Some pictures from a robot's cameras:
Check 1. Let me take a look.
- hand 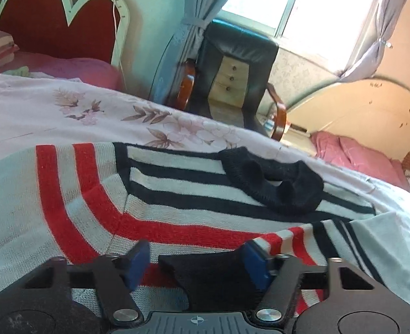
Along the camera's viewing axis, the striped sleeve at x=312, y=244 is 20.8 centimetres out.
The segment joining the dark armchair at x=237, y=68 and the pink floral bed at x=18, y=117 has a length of 129.1 centimetres.
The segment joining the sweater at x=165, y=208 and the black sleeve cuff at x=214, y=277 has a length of 6.9 centimetres.
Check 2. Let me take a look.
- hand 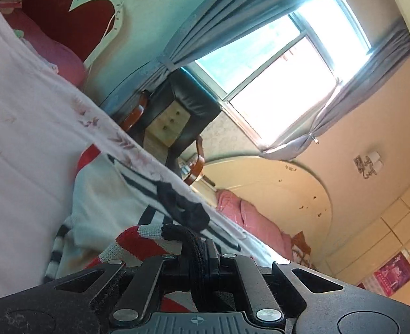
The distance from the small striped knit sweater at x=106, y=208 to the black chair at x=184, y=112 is 137.9 centimetres.
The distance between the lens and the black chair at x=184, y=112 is 163.5 centimetres.
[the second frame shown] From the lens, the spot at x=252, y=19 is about 138.9 centimetres away.
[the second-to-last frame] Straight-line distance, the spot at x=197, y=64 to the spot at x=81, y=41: 73.1 centimetres.
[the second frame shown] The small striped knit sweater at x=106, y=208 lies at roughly 32.2 centimetres from the camera.
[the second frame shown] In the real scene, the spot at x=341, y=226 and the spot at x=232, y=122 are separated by 186.5 centimetres, point to point.
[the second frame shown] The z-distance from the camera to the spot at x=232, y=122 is 187.2 centimetres.
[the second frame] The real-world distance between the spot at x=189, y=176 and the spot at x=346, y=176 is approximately 167.6 centimetres.
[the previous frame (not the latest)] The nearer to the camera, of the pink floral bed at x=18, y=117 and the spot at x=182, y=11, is the pink floral bed at x=18, y=117.
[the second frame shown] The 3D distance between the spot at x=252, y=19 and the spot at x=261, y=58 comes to 33.9 centimetres.
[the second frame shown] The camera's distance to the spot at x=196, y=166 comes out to 150.8 centimetres.
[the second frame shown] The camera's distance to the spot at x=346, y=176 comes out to 219.3 centimetres.
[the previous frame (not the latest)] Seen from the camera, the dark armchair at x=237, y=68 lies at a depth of 132.9 centimetres.
